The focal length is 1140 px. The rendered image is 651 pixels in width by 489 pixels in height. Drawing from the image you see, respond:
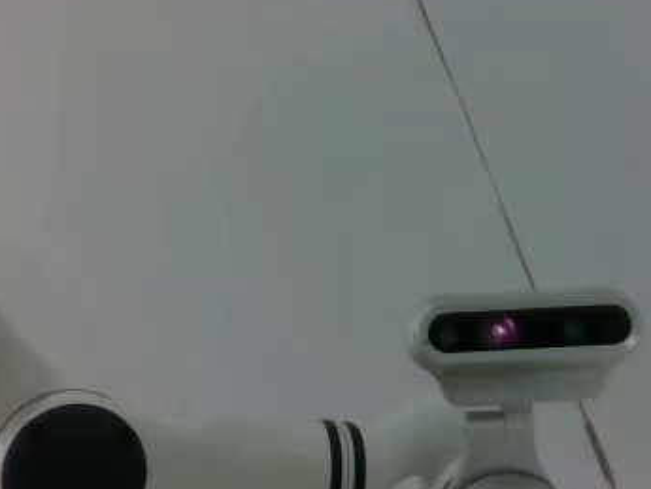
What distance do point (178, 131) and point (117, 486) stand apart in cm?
40.2

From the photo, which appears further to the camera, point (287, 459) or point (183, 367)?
point (183, 367)

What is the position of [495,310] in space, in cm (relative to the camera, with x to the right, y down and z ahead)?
(7.3, 2.9, 48.9)

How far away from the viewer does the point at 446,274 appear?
82.8 centimetres

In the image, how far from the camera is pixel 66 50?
0.865 m

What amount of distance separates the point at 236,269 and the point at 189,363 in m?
0.076

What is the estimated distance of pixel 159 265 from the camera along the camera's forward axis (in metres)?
0.844

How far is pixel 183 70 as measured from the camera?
858 millimetres

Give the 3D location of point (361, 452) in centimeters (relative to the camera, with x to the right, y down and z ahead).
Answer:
(1.8, 10.3, 56.7)

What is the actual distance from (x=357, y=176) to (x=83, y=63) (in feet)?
0.719

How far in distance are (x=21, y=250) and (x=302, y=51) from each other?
0.252m

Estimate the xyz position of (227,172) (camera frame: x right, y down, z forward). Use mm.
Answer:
(-72, -53, 848)

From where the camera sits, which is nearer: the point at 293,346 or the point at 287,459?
the point at 287,459

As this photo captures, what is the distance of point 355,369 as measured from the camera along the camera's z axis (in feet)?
2.715

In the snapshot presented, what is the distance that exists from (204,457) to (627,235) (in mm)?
414

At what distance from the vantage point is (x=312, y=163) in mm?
844

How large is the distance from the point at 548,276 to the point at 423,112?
0.152 meters

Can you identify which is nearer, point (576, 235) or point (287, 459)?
point (287, 459)

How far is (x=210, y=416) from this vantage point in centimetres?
83.3

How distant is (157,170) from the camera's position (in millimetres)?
851

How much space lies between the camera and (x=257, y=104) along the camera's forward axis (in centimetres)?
85.1
